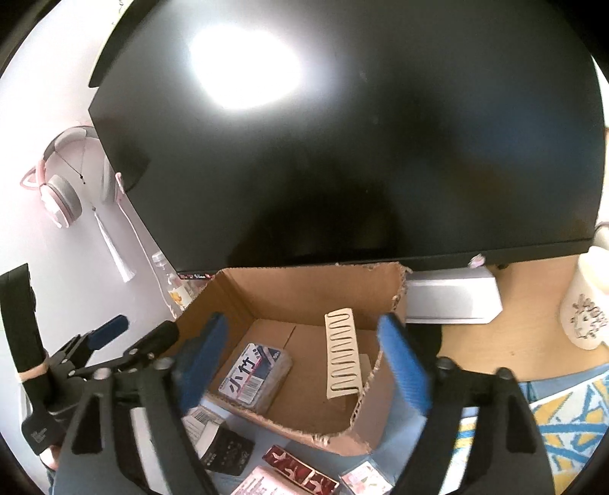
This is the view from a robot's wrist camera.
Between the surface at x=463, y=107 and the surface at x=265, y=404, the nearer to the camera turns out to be the surface at x=463, y=107.
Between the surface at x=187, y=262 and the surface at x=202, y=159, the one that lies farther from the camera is the surface at x=187, y=262.
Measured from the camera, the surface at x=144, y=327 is 16 inches away.
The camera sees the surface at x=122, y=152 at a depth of 9 inches.
